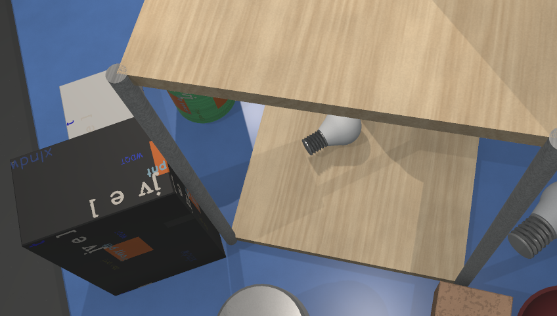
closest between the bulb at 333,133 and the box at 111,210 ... The box
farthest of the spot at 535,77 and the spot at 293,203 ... The spot at 293,203
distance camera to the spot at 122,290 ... 515 mm
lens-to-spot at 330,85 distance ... 264 mm
